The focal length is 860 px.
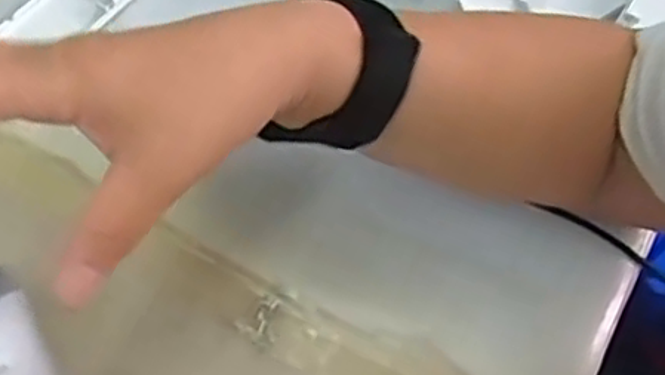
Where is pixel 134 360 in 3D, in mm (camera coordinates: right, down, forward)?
(-88, 76, 382)

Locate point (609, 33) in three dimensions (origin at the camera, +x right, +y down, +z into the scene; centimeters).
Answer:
(12.0, -6.8, 37.7)

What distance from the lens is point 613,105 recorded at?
378 millimetres

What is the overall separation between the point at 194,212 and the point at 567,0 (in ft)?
0.808

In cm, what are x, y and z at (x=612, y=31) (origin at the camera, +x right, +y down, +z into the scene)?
(12.2, -6.8, 37.7)

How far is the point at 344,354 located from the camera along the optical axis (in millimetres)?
393

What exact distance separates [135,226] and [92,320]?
0.121 metres

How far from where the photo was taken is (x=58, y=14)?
1.473 feet

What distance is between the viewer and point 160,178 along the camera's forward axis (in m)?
0.283

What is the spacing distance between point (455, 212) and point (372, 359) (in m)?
0.082

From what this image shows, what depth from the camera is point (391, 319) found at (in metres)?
0.404

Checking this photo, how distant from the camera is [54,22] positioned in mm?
447

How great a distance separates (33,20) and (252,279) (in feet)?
0.601

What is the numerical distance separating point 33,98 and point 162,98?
41 mm

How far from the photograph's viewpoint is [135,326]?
1.275 ft

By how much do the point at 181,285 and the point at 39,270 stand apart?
0.065m

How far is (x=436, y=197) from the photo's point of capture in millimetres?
418

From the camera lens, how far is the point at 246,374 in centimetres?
38.7
